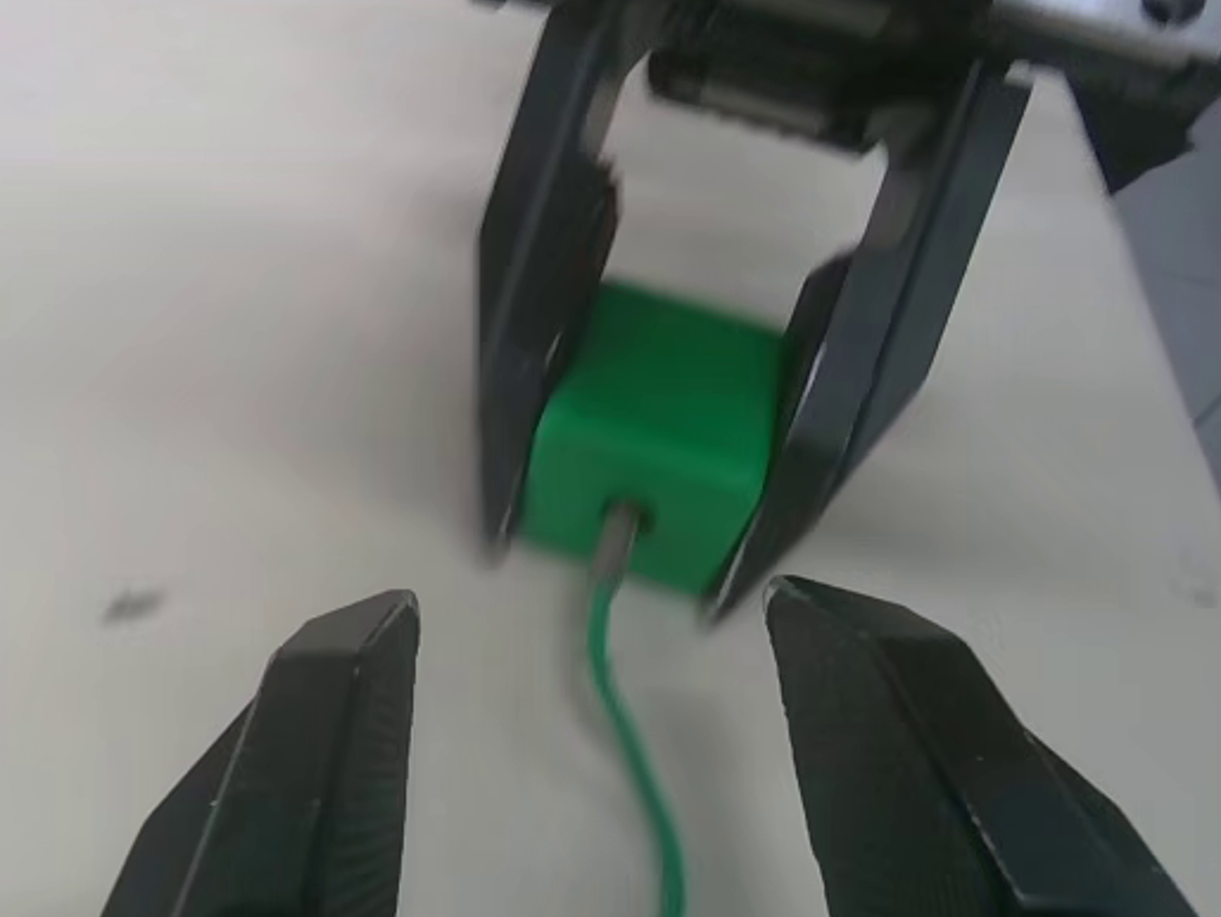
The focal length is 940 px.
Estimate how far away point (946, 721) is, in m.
0.067
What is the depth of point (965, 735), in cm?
6.6
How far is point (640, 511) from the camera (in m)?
0.124
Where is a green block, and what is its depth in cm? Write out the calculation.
Pixel: (666, 400)
Edge pixels: (548, 402), (766, 471)
Size in the image = sqrt((766 - 548)**2 + (471 - 402)**2) = 229 px
Physical size ~ 2.9 cm
Distance = focal length * physical size / size in the image = 940 * 2.9 / 229 = 11.9 cm
